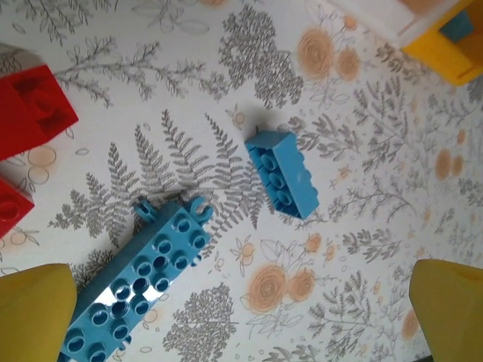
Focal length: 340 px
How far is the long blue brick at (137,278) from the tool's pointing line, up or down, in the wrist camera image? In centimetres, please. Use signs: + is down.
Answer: 7.7
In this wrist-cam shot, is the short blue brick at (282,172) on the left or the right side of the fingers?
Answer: right
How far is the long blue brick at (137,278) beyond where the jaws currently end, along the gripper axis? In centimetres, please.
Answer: 7.2
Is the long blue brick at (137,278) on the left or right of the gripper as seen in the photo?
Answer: left
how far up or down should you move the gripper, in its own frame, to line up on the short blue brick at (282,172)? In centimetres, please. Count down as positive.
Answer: 4.1
